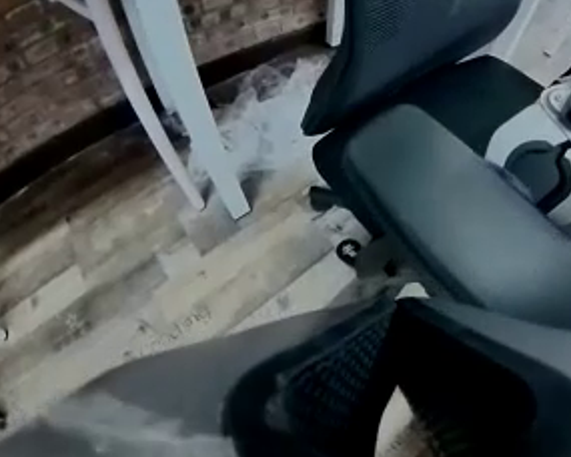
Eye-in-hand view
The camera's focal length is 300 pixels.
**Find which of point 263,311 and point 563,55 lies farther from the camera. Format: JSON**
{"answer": "point 563,55"}

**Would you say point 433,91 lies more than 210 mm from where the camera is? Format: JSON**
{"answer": true}

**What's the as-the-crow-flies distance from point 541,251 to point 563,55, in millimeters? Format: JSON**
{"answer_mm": 2133}

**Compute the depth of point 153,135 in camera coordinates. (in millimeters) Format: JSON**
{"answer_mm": 608}

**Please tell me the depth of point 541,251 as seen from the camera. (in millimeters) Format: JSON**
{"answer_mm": 130}

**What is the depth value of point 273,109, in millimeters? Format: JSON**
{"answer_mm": 911}

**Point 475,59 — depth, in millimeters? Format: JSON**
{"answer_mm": 462}

